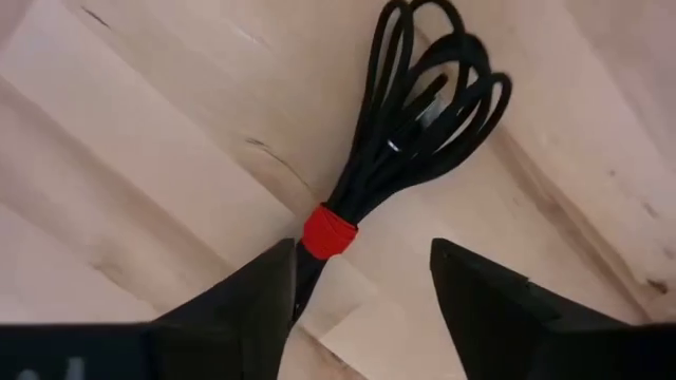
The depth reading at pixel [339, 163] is 14.8 centimeters.
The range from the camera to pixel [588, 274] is 17.3 centimeters.
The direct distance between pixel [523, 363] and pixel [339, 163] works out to 10.0 centimeters.
